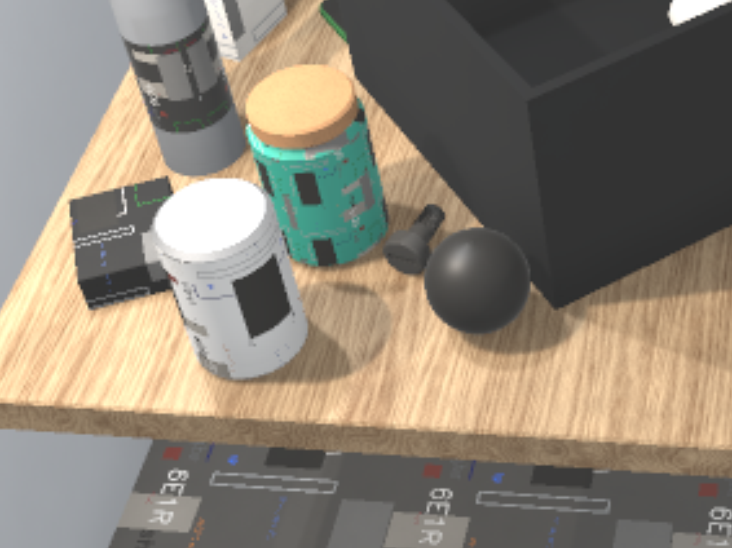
(1) Where along the depth axis is the spot at [404, 11], counting from the camera? (Unit: centimetres) Just the number.
Solution: 111.1
(2) checking depth order, the ball at pixel [477, 280] or the spot at [632, 6] nearer the camera?
Solution: ball at pixel [477, 280]
(3) How much distance separates the camera from the can at pixel [231, 277]? (Unit: centimetres) Just the number.
Solution: 102.5
